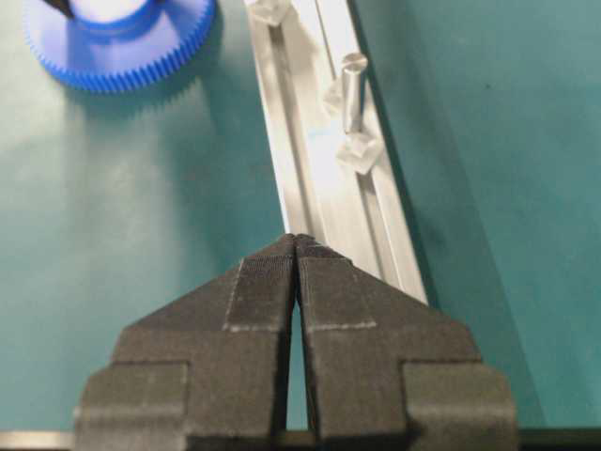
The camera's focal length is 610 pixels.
Prompt: In terms of depth, which comes first from the camera: the shaft @ [351, 86] or point [208, 95]?
Response: The shaft @ [351, 86].

Prompt: How far is point [44, 216] from me, looking through this camera in mm? A rough figure will do. Write numbers in words.
Response: Three hundred forty millimetres.

Prompt: Now find how far point [307, 274] is from the shaft @ [351, 86]. Report lengths in mm. A rough figure will do. Write numbers in words.
Response: One hundred seventy millimetres.

Prompt: Tell me how far into the scene point [275, 215] sits, measured from the camera. Report lengths in mm. A rough figure will do. Write numbers in words.
Response: Three hundred twenty-eight millimetres.

Prompt: Quick one: depth of point [494, 334] in mm? A rough figure will do. Write numbers in words.
Response: Two hundred ninety-five millimetres.

Prompt: Out of point [587, 50] and point [307, 274], which is closer in?
Response: Point [307, 274].

Prompt: Depth reading at point [263, 224] in mm? A rough figure will do. Write numbers in words.
Response: Three hundred twenty-seven millimetres.

